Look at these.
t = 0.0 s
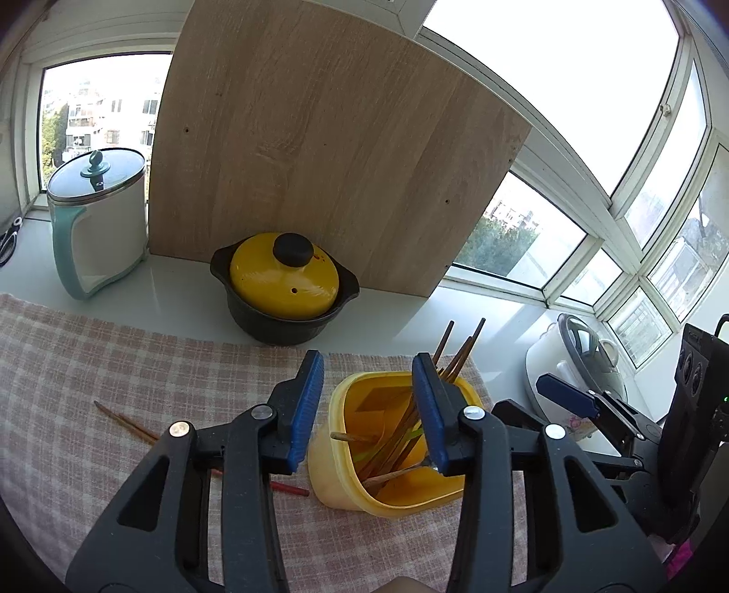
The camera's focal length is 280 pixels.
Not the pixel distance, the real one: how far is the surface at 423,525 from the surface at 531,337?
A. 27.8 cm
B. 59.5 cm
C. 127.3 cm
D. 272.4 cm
B
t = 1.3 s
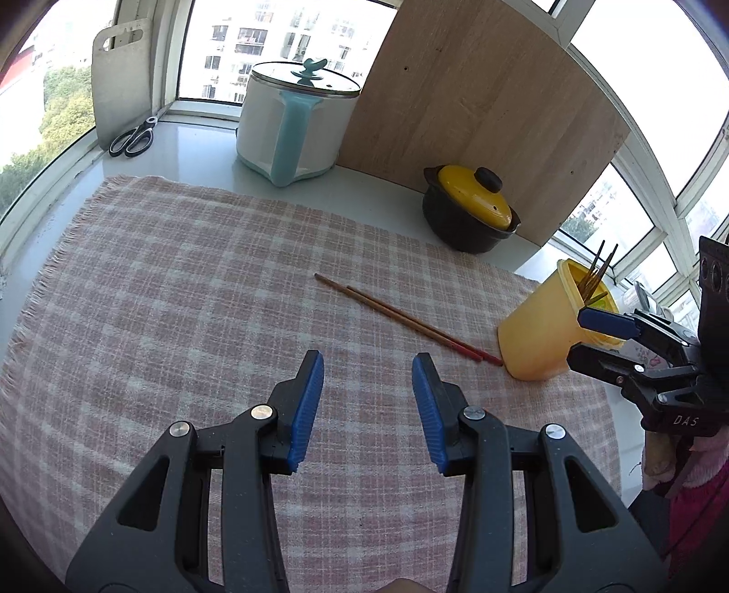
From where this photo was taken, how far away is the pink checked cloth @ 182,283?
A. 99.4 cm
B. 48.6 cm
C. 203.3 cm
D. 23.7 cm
D
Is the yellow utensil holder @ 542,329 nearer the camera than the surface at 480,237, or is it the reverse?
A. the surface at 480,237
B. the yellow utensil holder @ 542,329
B
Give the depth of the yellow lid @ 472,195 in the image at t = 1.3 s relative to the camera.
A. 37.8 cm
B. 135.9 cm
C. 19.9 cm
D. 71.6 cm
A
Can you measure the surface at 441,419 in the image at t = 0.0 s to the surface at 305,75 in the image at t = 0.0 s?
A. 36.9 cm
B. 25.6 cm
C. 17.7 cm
A
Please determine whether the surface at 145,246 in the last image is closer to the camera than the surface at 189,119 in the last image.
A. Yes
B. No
A
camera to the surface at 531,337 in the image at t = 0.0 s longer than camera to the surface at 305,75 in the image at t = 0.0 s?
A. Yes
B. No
A
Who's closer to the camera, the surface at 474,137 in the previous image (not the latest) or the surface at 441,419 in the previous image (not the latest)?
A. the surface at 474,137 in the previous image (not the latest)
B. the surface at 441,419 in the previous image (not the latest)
B
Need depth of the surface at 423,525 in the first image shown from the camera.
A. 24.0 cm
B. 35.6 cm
A
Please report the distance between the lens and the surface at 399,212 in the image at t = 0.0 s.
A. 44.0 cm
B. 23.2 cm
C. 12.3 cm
A
